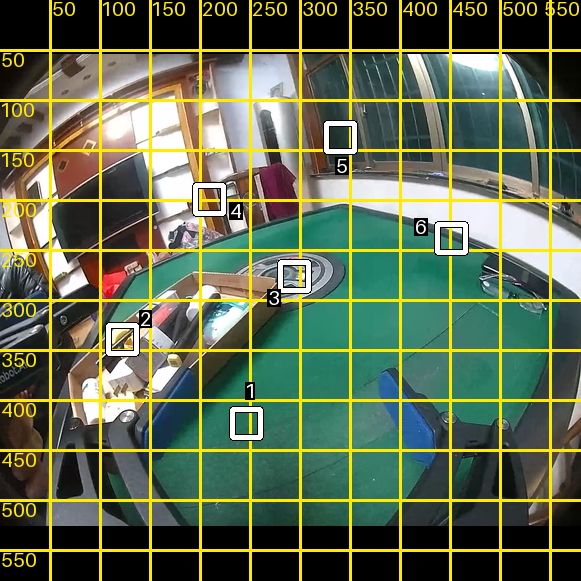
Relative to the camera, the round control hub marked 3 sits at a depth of 36.9 cm.
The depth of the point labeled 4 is 194.3 cm.
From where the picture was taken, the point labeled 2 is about 24.4 cm away.
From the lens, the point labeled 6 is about 39.7 cm away.
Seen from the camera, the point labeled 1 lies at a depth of 16.6 cm.
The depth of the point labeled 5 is 154.5 cm.
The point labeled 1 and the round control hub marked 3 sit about 25.5 cm from each other.
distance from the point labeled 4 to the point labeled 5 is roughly 138.0 cm
